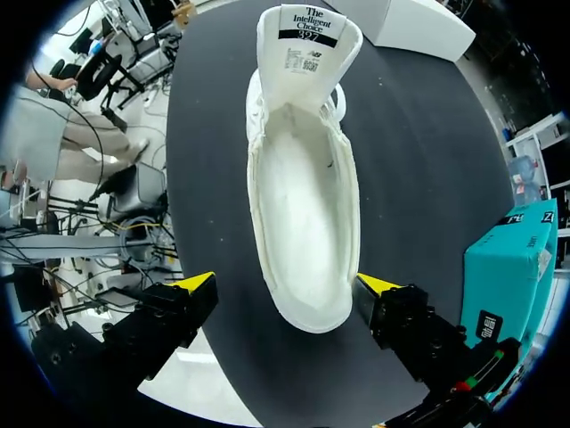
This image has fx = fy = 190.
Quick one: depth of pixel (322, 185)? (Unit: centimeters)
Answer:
About 19.5 centimeters from the camera.
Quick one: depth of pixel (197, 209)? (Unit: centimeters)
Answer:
About 22.1 centimeters from the camera.
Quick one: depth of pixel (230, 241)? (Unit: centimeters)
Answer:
About 21.4 centimeters from the camera.
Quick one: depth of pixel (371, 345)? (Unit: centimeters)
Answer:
About 19.1 centimeters from the camera.
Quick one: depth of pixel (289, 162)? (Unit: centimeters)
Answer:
About 19.8 centimeters from the camera.
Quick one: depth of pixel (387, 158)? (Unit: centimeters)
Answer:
About 21.3 centimeters from the camera.
